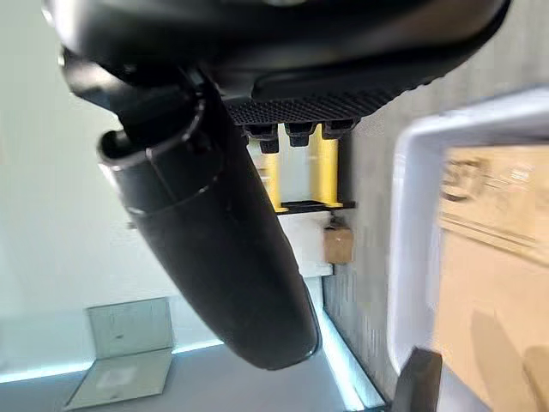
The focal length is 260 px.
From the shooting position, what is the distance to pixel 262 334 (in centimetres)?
7.8

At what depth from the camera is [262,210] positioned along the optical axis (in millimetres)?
66

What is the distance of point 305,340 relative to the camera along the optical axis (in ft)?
0.279

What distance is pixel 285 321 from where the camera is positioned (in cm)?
7.8

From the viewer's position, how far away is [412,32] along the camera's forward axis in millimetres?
44

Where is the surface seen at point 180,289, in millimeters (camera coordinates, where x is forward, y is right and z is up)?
(69, -25, -21)

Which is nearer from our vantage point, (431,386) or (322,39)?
(322,39)

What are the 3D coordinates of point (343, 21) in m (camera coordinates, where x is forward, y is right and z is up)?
(0.042, 0.011, 0.031)

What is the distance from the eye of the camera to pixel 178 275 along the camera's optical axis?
65 millimetres

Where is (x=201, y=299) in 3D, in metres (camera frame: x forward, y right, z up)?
(0.068, -0.019, -0.023)

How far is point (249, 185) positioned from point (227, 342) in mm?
49

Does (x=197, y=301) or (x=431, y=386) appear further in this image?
(x=431, y=386)

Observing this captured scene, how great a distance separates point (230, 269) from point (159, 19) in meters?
0.051

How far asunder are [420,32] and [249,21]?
0.029 m

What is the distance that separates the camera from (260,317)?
0.074 metres

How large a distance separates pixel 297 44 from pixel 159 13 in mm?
23

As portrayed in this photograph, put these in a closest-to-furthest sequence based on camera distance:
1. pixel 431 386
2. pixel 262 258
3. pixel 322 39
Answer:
pixel 322 39 < pixel 262 258 < pixel 431 386

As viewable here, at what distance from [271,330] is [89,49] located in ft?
0.256

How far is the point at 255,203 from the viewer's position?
64 mm

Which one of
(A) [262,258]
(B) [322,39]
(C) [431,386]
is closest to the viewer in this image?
(B) [322,39]

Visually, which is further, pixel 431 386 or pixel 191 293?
pixel 431 386

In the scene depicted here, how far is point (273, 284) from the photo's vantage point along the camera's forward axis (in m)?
0.071

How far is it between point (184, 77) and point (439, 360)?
7.56 inches
